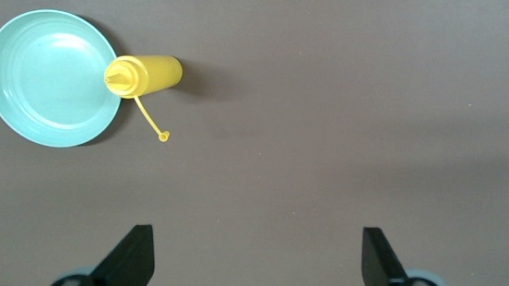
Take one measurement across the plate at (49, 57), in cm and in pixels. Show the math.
Real size ≈ 19.7 cm
Opposite edges: (53, 10), (53, 146)
Size in pixels = 146 - 10 = 136 px
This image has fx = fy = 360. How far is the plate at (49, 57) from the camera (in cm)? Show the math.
Depth = focal length × real size / size in pixels = 360 × 19.7 / 136 = 52.1 cm
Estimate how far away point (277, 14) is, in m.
0.514
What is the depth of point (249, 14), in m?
0.514
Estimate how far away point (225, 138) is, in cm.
54.4
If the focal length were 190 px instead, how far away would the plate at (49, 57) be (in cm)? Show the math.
Depth = focal length × real size / size in pixels = 190 × 19.7 / 136 = 27.5 cm
